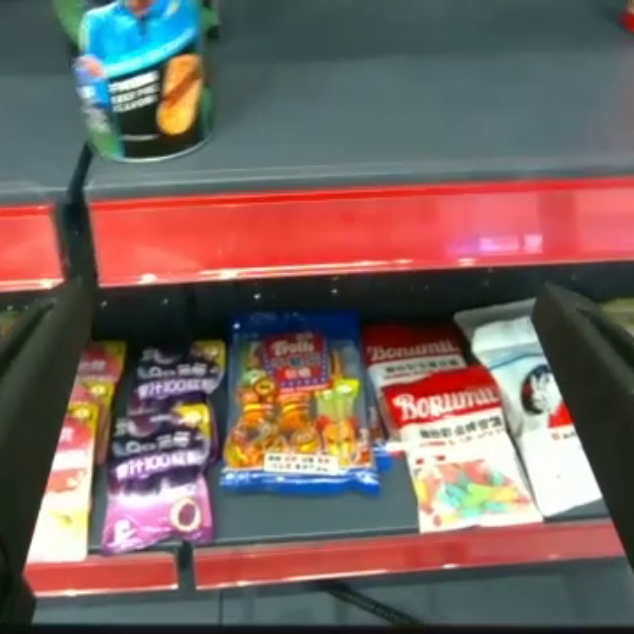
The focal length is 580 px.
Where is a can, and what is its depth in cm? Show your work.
Pixel: (141, 62)
Edges: (77, 86), (207, 72)
Apparent size = √((207 − 77)² + (86 − 72)²) = 131 px
Physical size ≈ 6.1 cm
Distance = focal length × physical size / apparent size = 580 × 6.1 / 131 = 27.0 cm
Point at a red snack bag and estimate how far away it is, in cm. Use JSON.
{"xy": [411, 351], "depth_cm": 71.9}
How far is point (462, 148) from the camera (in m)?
0.290
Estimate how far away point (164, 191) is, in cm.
27.2
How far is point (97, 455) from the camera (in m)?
0.626
